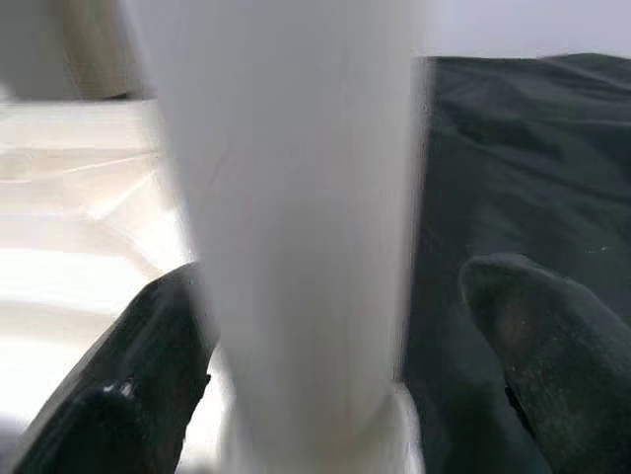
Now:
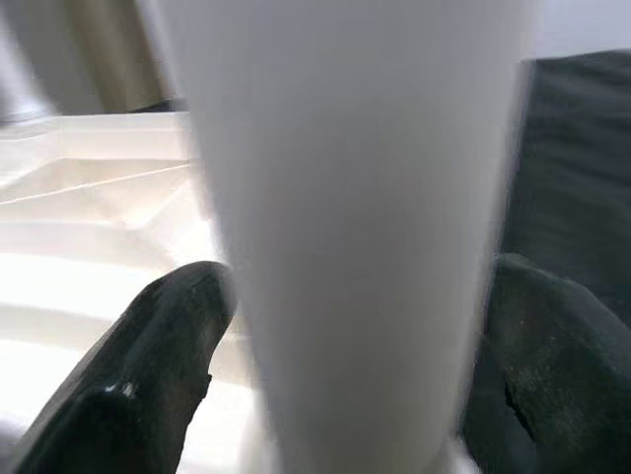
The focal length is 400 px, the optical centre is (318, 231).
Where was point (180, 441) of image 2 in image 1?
on the gripper
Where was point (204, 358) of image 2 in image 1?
on the gripper
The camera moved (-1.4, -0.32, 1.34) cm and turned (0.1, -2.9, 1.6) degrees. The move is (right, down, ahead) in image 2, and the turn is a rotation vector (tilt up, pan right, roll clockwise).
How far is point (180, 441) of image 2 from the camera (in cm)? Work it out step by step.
In image 1: it moves with the camera, so can't triangulate
Estimated depth ≈ 6.6 cm
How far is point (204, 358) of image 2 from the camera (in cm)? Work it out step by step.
In image 1: it moves with the camera, so can't triangulate
Estimated depth ≈ 7.2 cm
